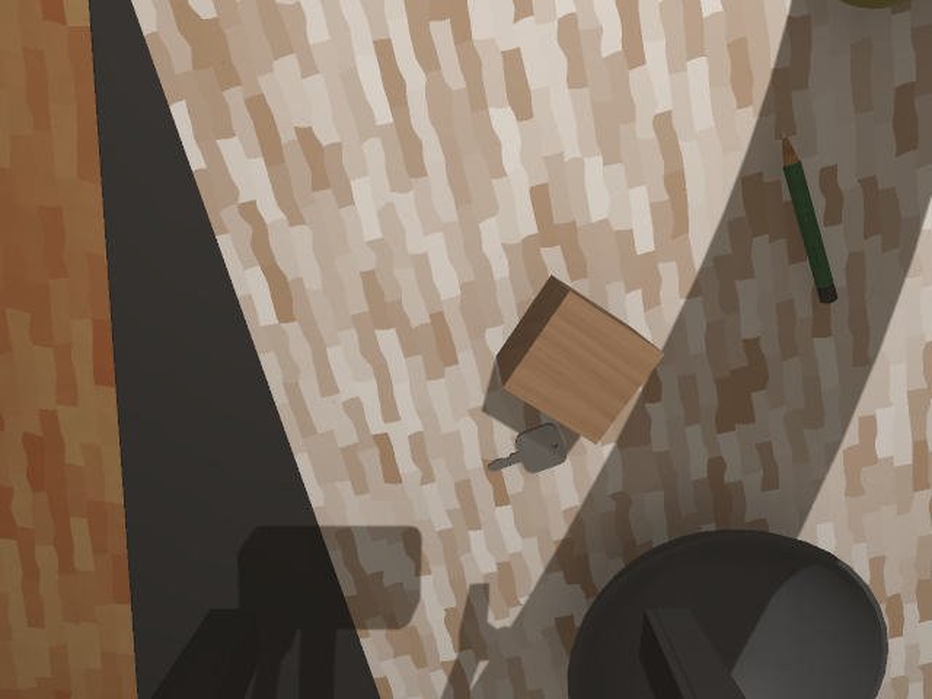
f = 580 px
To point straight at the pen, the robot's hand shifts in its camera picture up.
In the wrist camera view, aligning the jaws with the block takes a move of six centimetres to the right and one centimetre up.
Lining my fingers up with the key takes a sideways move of five centimetres to the right.
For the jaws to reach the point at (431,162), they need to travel one centimetre to the left, ten centimetres up and twenty-one centimetres forward.
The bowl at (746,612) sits thirty-two centimetres from the gripper's fingertips.
